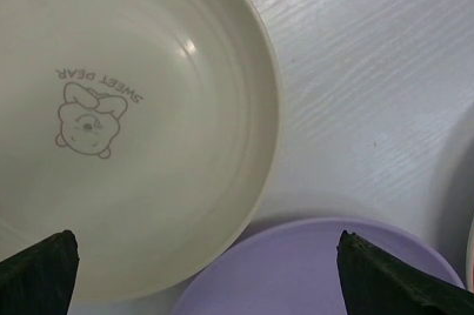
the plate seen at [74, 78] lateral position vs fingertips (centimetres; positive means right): -7.1
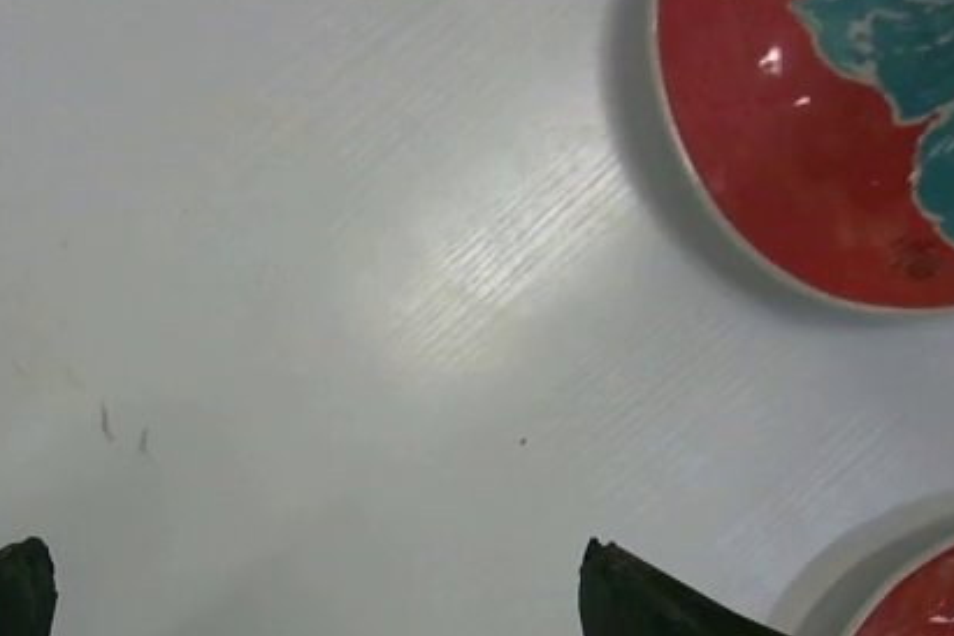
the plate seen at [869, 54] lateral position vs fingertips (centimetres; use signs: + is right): 21.2
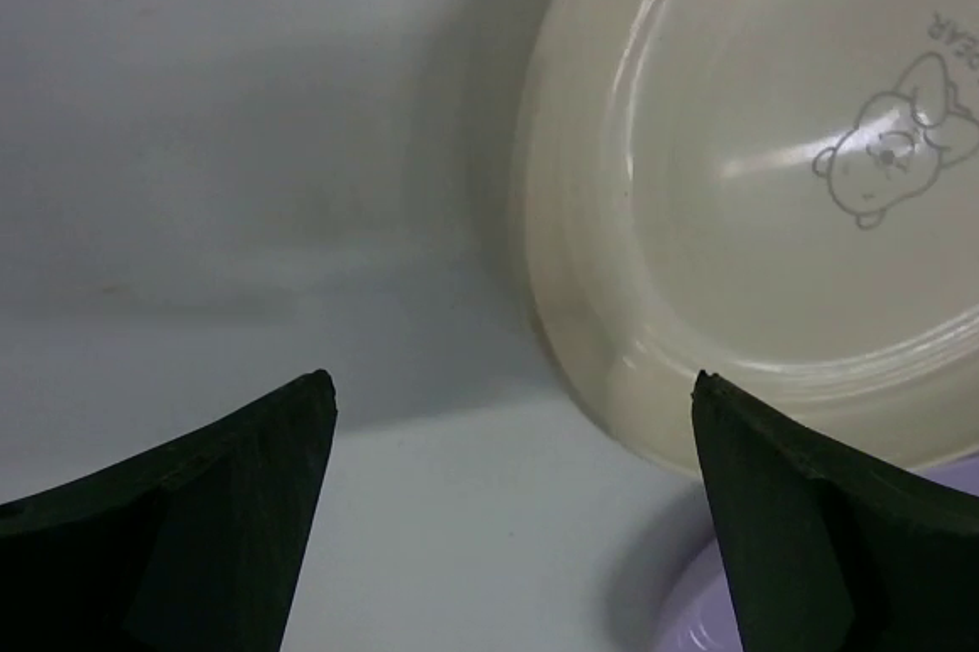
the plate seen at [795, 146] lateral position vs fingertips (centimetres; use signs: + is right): 6.6
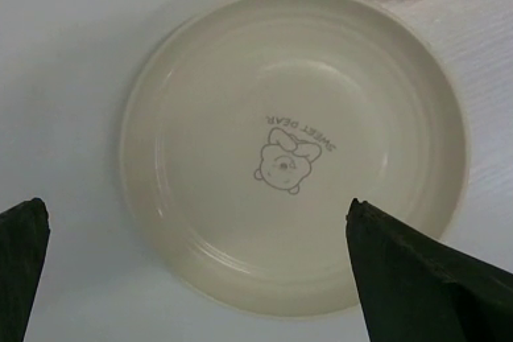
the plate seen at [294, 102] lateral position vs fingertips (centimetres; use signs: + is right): 5.3
